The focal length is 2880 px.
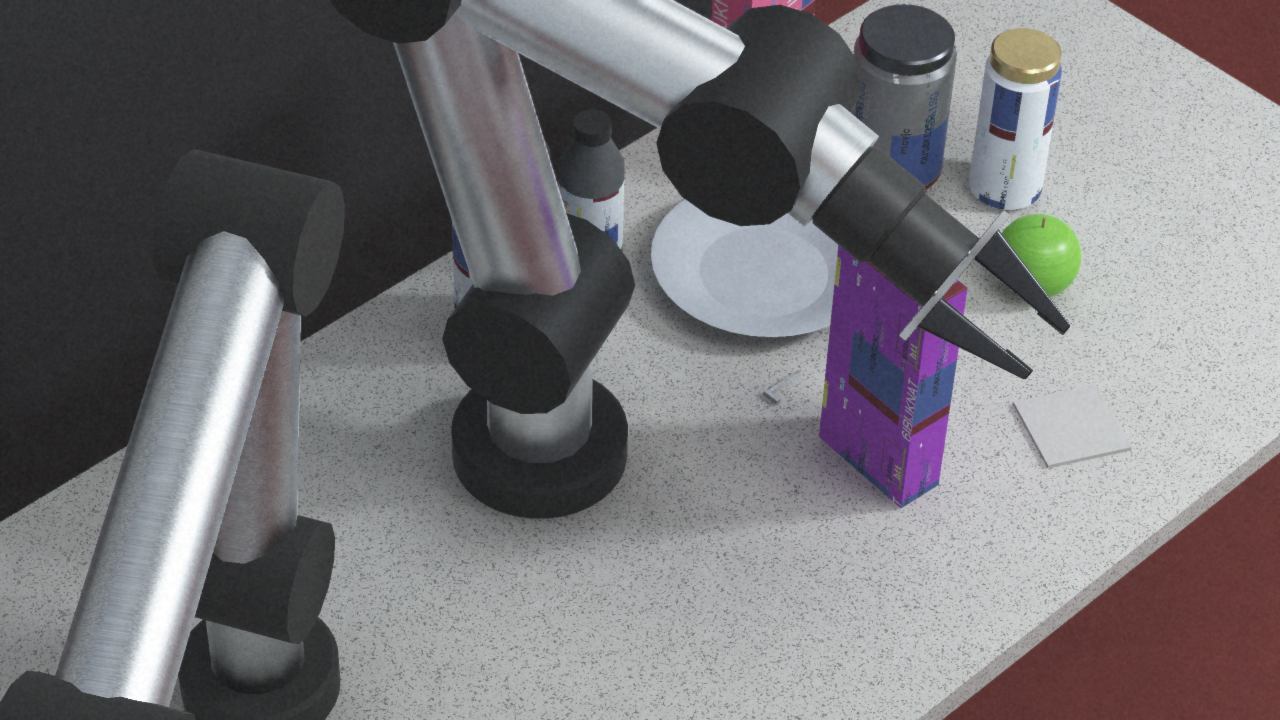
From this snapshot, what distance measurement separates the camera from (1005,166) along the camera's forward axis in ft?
7.803

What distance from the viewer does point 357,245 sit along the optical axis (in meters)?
2.820

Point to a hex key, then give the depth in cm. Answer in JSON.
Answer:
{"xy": [779, 386], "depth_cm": 226.4}

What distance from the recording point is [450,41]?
1907 millimetres

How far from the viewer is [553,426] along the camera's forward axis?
2.131 meters

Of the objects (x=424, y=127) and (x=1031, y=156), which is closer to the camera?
(x=424, y=127)

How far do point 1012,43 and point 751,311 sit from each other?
0.303m

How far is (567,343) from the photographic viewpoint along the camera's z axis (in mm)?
2041

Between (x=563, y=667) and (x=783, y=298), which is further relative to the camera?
(x=783, y=298)

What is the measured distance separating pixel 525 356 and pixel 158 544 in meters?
0.476

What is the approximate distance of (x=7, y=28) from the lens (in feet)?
7.645

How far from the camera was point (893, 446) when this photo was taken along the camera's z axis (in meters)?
2.150

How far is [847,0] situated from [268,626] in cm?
191.5

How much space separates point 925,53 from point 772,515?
0.418 meters

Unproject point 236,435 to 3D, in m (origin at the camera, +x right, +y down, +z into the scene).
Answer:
(-0.238, 0.044, 1.697)

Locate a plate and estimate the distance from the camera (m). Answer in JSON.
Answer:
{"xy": [746, 272], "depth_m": 2.353}

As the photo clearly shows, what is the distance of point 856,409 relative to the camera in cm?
216.8

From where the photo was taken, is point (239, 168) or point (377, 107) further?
point (377, 107)

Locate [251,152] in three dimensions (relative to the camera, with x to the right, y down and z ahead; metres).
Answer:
(-0.355, -0.190, 2.630)
